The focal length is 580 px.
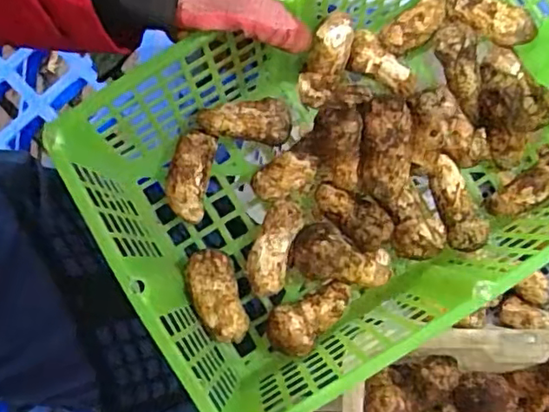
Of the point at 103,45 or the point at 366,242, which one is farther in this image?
the point at 366,242

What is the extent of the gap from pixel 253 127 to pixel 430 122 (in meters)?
0.121

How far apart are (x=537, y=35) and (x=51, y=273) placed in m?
0.383

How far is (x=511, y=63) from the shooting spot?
416 millimetres

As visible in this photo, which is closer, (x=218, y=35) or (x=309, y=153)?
(x=218, y=35)

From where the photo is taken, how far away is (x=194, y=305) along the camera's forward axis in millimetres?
392

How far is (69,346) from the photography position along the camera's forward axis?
0.414 metres

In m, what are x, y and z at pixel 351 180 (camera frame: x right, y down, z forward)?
(0.054, -0.017, 0.400)

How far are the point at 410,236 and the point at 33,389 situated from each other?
0.296 metres

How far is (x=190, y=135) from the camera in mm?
410

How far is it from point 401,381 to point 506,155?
0.188 metres

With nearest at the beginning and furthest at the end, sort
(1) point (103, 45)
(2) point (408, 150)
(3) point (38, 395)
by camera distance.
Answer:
1. (1) point (103, 45)
2. (2) point (408, 150)
3. (3) point (38, 395)

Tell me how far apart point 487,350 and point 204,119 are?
248 mm

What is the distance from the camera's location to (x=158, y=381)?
430mm

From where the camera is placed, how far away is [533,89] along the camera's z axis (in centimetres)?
41.9

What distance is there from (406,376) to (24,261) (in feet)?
0.965

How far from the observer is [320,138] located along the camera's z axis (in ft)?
1.266

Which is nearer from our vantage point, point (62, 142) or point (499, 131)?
point (62, 142)

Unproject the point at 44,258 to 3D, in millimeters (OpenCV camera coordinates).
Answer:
(-160, 36, 408)

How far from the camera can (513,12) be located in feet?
1.329

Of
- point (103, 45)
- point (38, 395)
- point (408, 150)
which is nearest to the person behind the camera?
point (103, 45)

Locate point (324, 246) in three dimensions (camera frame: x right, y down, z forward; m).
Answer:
(0.033, 0.027, 0.383)

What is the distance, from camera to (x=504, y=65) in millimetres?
418
